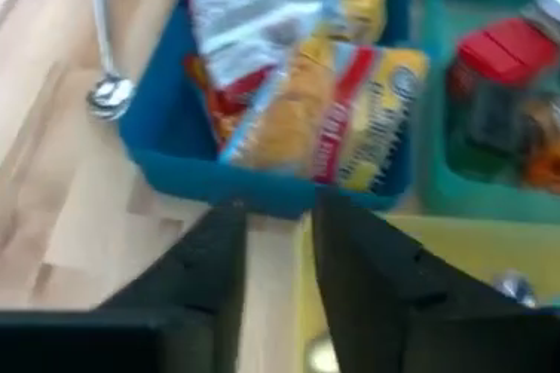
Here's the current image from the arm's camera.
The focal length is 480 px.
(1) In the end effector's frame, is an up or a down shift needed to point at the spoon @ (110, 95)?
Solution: down
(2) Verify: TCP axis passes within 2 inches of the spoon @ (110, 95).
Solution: no
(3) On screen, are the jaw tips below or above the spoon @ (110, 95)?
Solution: below
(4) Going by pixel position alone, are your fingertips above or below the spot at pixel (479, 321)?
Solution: above
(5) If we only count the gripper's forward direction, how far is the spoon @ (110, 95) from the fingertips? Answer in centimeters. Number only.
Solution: 28
